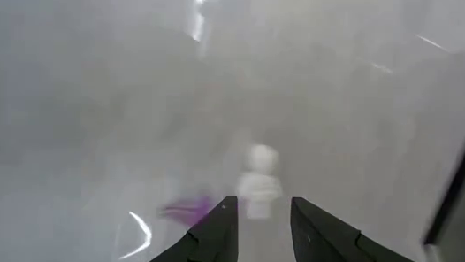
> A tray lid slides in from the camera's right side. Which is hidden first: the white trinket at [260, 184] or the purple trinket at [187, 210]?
the white trinket
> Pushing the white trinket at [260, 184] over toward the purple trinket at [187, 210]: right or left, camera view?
left
